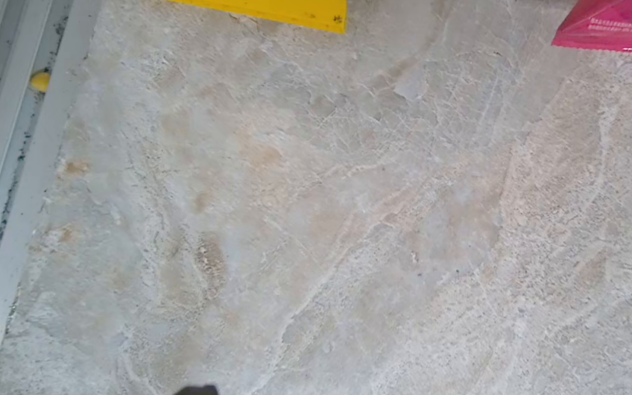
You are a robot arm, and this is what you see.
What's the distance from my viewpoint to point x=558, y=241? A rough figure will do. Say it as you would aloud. Twenty-four centimetres
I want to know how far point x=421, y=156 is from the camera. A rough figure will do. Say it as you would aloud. Twenty-four centimetres
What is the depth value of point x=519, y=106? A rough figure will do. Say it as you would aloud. Twenty-three centimetres
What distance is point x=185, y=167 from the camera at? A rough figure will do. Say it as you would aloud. Twenty-six centimetres
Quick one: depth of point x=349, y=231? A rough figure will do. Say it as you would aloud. Twenty-five centimetres
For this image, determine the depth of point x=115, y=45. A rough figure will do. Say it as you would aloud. Twenty-six centimetres
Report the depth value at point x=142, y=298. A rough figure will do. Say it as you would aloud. Twenty-six centimetres
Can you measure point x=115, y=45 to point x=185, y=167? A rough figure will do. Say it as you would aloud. Six centimetres
